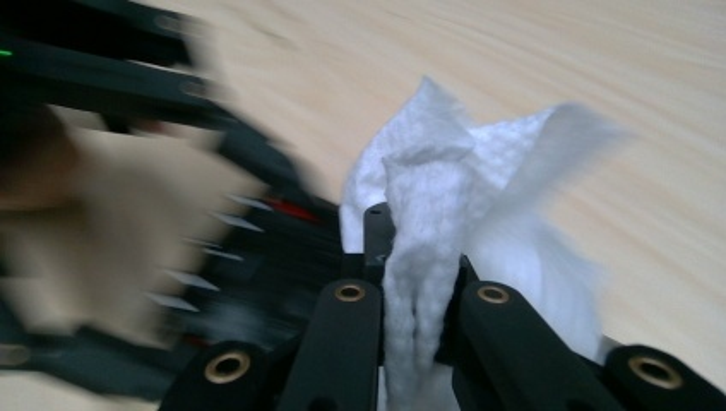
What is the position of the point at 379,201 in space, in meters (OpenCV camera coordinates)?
(0.004, -0.001, 0.090)

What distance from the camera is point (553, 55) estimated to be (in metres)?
0.226

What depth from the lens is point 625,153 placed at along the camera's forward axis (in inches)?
7.00

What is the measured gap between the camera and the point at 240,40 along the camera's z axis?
0.269 metres

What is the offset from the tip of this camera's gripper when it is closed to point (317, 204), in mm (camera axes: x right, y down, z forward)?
(-25, -9, 21)

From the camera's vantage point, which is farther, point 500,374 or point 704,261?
point 704,261

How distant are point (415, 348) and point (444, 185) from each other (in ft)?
0.113

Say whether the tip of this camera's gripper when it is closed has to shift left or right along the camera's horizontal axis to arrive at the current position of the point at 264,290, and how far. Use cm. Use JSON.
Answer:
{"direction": "left", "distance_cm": 3.6}

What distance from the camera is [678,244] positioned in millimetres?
149

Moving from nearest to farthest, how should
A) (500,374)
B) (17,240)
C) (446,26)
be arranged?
(500,374) → (17,240) → (446,26)

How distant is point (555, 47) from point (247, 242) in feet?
0.729

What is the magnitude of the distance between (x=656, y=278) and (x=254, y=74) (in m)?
0.238

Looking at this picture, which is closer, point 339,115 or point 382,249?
point 382,249

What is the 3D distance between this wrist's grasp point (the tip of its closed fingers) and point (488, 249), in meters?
0.028

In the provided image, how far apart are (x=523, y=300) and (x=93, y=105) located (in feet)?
0.391

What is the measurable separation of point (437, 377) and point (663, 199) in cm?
14.9

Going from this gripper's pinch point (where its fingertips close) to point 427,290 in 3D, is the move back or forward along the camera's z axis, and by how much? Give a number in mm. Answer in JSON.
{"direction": "back", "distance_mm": 38}

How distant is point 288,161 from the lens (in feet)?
0.427

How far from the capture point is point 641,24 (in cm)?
23.7

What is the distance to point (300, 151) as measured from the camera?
19.7 centimetres

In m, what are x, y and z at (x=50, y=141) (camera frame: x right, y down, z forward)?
(-0.115, -0.024, 0.136)

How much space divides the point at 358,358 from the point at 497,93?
7.71 inches

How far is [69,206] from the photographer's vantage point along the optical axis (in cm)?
18.8

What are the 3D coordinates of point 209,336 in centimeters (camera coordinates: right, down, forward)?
(-4.4, 3.7, 10.6)

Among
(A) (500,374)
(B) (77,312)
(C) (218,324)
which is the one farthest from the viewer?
(B) (77,312)

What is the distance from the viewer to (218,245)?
12.9cm

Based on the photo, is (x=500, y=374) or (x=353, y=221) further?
(x=353, y=221)
